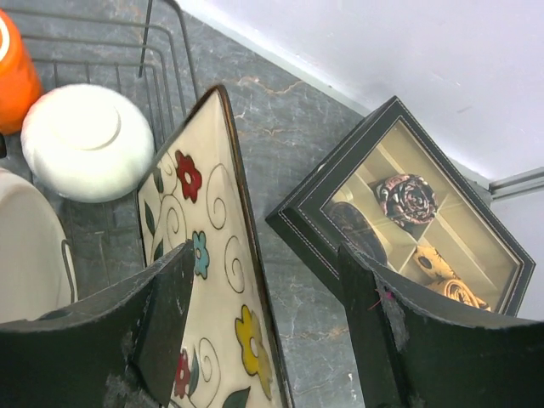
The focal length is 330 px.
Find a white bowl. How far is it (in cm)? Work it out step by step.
Pixel: (87, 138)
Opposite edges: (54, 190), (119, 93)
Apparent size = √((119 − 54)² + (190 − 93)²) = 117 px
True size ≈ 10.8 cm
Distance = focal length × true size ÷ apparent size = 330 × 10.8 ÷ 117 = 30.5 cm
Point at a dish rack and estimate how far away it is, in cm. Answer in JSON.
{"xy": [125, 54], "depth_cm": 40.6}
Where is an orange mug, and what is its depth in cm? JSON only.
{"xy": [21, 91], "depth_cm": 28.0}
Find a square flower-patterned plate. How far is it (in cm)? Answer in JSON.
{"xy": [193, 197], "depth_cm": 23.2}
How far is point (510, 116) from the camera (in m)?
0.500
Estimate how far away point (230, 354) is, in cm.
20.1
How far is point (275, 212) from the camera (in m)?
0.401
